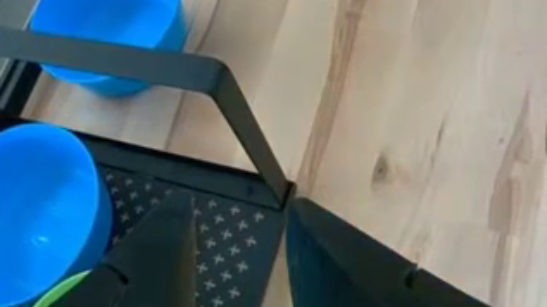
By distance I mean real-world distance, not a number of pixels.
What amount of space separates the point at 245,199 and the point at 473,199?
13.0 cm

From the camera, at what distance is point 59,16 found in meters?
0.412

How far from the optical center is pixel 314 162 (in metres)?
0.359

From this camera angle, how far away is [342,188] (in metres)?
0.349

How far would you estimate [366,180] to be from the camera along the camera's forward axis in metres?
0.349

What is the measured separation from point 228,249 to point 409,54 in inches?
6.72

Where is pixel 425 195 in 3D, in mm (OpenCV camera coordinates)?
(85, 24, 338)

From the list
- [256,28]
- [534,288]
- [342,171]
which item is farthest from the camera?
[256,28]

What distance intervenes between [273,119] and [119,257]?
303mm

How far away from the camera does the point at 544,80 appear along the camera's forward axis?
350mm

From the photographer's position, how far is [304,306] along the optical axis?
0.312 ft

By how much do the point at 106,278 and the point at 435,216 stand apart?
0.286m

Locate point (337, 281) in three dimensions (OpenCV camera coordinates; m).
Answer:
(0.008, 0.018, 0.080)

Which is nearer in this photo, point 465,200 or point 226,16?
point 465,200

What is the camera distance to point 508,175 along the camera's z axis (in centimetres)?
33.4

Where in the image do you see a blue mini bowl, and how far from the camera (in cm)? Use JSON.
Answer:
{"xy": [21, 213], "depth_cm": 37.8}

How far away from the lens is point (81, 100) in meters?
0.415

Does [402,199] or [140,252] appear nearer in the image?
[140,252]
